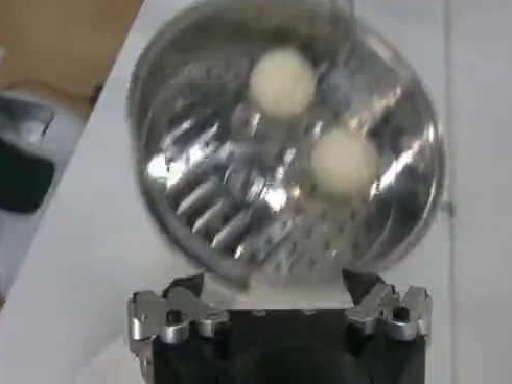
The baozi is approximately 70 mm in width.
